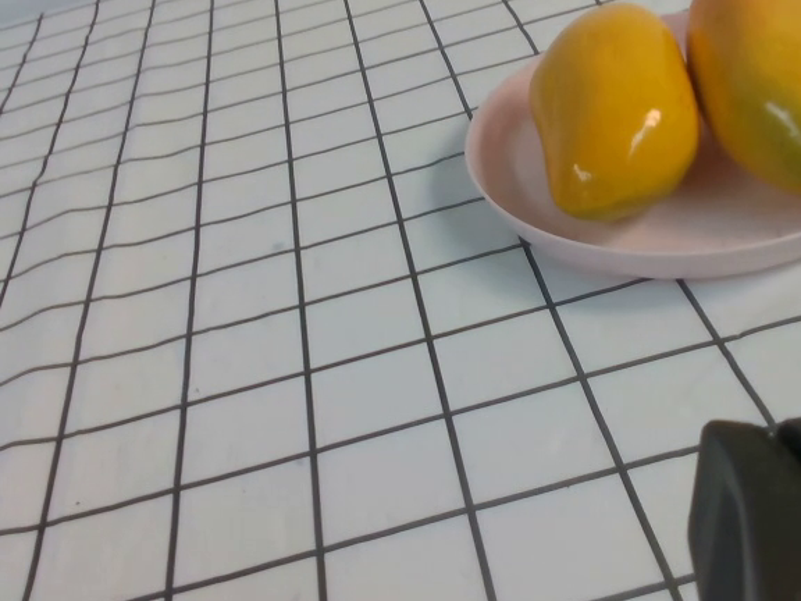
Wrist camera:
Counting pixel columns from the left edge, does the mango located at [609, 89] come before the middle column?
no
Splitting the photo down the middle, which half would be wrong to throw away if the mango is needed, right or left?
right
